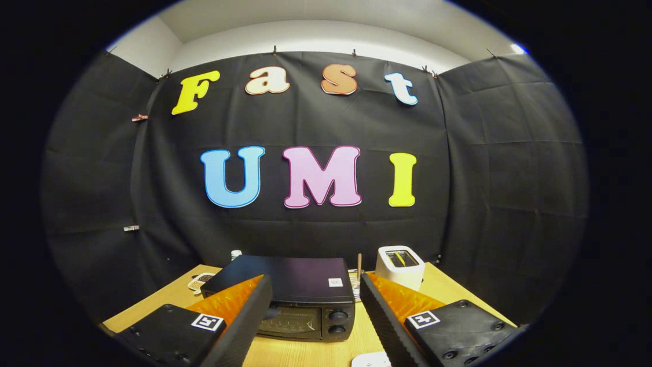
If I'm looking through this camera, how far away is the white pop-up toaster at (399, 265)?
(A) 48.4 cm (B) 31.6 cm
(A) 48.4 cm
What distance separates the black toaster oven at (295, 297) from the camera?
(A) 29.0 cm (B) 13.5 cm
(A) 29.0 cm
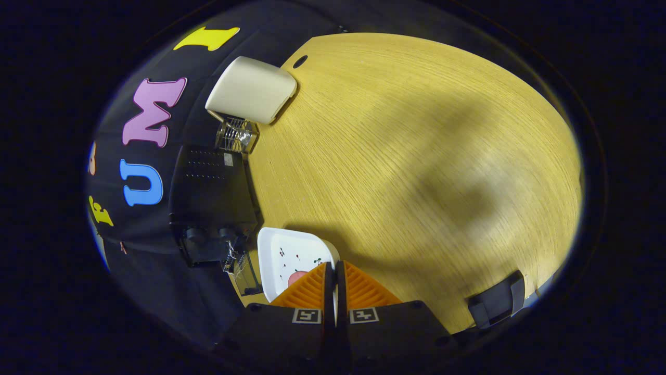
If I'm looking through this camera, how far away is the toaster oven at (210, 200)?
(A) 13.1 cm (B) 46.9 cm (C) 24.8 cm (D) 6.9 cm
(C) 24.8 cm
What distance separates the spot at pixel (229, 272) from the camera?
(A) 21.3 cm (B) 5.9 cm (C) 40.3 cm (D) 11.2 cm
(C) 40.3 cm
